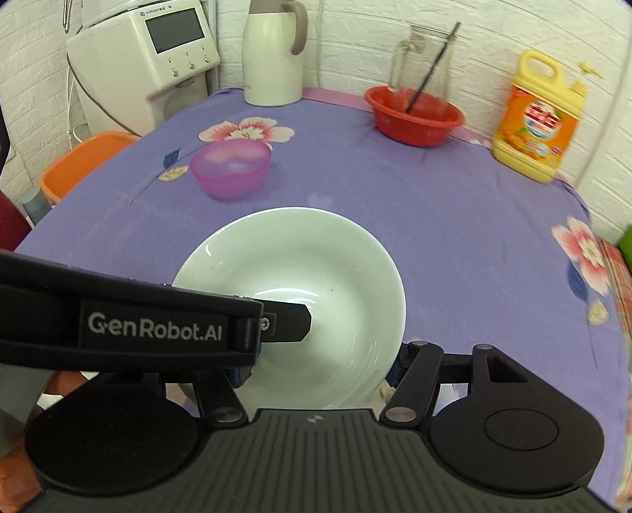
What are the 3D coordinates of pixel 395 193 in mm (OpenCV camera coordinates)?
(101, -80, 365)

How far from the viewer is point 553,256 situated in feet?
0.99

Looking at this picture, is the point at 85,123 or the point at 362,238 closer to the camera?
the point at 362,238

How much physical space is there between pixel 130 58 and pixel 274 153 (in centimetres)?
45.1

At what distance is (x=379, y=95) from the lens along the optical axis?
0.48 m

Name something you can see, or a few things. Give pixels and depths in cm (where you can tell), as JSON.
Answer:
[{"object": "white appliance", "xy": [145, 62], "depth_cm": 44.9}, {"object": "orange bin", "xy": [82, 161], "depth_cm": 62.6}, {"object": "yellow detergent bottle", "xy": [538, 117], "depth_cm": 35.4}, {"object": "purple bowl", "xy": [230, 167], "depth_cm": 37.2}, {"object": "white kettle", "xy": [274, 54], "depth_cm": 46.8}, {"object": "red basin", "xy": [413, 115]}]

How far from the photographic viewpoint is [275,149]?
0.42 meters

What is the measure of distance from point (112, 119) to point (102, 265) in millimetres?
613

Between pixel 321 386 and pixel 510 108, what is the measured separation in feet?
1.75

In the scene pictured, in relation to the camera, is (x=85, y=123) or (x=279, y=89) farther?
(x=85, y=123)

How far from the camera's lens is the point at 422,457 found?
1.63 inches

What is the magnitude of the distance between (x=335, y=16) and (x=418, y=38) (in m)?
0.24

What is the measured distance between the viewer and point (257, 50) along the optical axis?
18.32 inches

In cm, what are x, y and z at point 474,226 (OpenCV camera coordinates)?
(19.9, -3.8, 33.3)

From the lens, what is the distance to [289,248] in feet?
0.49

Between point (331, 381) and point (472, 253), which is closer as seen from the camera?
point (331, 381)

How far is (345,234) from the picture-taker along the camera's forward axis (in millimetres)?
141

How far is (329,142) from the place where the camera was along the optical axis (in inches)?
17.51
